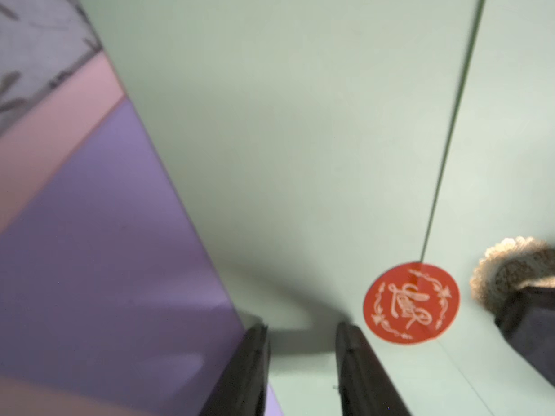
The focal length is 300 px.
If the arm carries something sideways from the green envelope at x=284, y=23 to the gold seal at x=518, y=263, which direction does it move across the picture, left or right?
Right.
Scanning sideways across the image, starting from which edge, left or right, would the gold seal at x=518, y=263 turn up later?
Left.
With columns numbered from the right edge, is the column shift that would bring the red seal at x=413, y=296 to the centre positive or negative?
Positive.
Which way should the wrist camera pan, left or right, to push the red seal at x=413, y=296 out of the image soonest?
Left.
